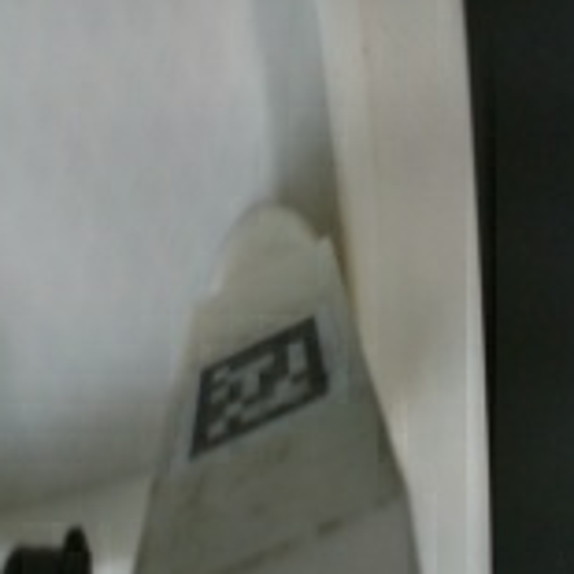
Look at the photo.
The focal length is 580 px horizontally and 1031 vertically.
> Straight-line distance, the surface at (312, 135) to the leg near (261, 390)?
Around 6.5 centimetres
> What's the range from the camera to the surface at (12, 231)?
Around 14.5 centimetres
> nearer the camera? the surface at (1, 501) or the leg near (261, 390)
The leg near (261, 390)
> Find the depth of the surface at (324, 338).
Around 9.4 centimetres
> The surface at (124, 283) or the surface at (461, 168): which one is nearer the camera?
The surface at (461, 168)
